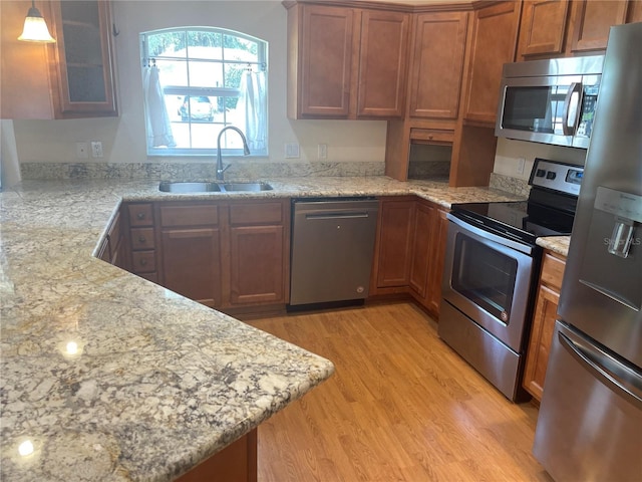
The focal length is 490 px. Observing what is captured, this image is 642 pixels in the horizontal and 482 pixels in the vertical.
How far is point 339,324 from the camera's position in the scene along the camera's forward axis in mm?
3348

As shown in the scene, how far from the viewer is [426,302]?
134 inches

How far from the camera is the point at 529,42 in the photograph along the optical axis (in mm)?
2750

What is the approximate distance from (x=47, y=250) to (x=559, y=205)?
8.59ft

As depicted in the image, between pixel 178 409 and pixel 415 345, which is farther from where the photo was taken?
pixel 415 345

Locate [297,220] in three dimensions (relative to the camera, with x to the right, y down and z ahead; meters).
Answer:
(-0.15, -0.13, 3.21)

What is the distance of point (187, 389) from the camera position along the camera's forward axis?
3.16ft

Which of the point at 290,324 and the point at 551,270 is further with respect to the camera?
the point at 290,324

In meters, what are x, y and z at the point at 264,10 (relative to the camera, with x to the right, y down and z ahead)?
(-0.40, -1.61, 3.42)

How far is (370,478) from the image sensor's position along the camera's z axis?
200cm

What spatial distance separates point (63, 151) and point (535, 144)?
3102 mm

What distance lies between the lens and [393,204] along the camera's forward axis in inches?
135

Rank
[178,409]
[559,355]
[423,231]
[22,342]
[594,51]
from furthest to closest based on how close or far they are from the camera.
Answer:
1. [423,231]
2. [594,51]
3. [559,355]
4. [22,342]
5. [178,409]

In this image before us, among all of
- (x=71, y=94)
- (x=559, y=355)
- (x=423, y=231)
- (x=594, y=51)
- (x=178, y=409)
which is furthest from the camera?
(x=423, y=231)

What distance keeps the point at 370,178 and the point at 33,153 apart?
2.38m

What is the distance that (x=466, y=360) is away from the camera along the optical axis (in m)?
2.88

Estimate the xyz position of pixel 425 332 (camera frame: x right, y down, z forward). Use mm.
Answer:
(699, 612, 3270)

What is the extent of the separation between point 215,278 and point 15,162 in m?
1.53

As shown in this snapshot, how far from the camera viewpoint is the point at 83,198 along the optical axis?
2.77 metres

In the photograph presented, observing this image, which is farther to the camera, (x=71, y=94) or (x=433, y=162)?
(x=433, y=162)

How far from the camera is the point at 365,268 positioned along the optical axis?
3498mm

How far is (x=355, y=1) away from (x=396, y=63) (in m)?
0.50

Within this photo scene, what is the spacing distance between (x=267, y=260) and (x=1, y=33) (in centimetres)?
194
